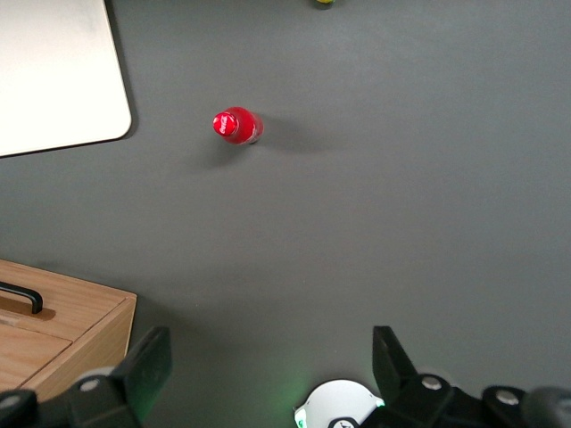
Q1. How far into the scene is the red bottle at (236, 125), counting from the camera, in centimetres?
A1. 42.0

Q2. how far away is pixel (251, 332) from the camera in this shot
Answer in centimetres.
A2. 67.0

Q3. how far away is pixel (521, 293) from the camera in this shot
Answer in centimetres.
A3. 65.1

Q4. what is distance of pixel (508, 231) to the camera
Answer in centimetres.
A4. 62.7

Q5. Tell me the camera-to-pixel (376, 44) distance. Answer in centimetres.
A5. 56.5

